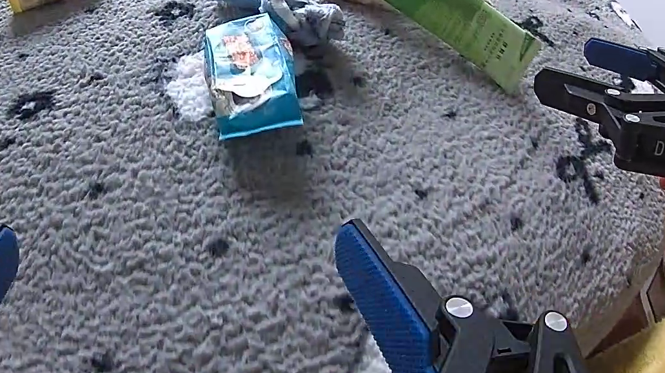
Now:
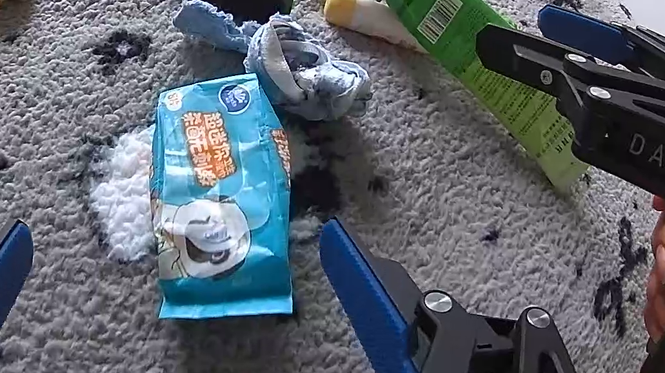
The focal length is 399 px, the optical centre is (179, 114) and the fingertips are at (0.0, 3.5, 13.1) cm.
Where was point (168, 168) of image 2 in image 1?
[217, 62]
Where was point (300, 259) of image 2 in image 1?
[308, 118]
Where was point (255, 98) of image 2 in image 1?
[268, 24]
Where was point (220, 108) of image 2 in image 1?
[246, 32]
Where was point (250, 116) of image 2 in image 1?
[265, 32]
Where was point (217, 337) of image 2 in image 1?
[256, 161]
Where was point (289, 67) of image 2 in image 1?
[289, 7]
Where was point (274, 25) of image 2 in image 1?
out of view
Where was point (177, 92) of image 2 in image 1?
[217, 27]
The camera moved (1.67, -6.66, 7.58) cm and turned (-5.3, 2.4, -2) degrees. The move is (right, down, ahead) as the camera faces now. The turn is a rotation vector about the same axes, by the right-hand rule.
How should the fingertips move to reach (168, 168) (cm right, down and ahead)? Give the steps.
Same point in image 1: (217, 62)
Lens distortion: small
Without the rotation = (217, 62) rotated by (5.3, -2.4, 2) degrees = (203, 25)
Parallax in y = 25 − 168 = -143 px
Pixels from centre = 25 − 114 = -89 px
Depth = (focal length × move down − pixels from centre × move ahead) / parallax = (399 × (-6.66) − (-89) × 7.58) / (-143) = (-2657.34 − (-674.62)) / (-143) = -1982.72 / (-143) = 13.9 cm
Right of the camera = (x − centre x) × depth / focal length = (168 − 179) × 13.9 / 399 = -0.4 cm
Down from the camera = (y − centre y) × depth / focal length = (168 − 114) × 13.9 / 399 = 1.9 cm
Offset = (right, down, depth) − fingertips = (-0.4, 1.9, 13.9) − (0.0, 3.5, 13.1) = (-0.4, -1.6, 0.8) cm
Would the fingertips close on that exact spot? maybe
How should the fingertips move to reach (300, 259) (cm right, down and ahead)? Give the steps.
Same point in image 1: (308, 118)
Lens distortion: large, but it has little effect on this depth
Without the rotation = (308, 118) rotated by (5.3, -2.4, 2) degrees = (291, 85)
Parallax in y = 85 − 259 = -174 px
Pixels from centre = 85 − 114 = -29 px
Depth = (focal length × move down − pixels from centre × move ahead) / parallax = (399 × (-6.66) − (-29) × 7.58) / (-174) = (-2657.34 − (-219.82)) / (-174) = -2437.52 / (-174) = 14.0 cm
Right of the camera ≈ 4.6 cm
Down from the camera ≈ 5.5 cm
Offset = (right, down, depth) − fingertips = (4.6, 5.5, 14.0) − (0.0, 3.5, 13.1) = (4.6, 2.0, 0.9) cm
Would the fingertips close on that exact spot? no
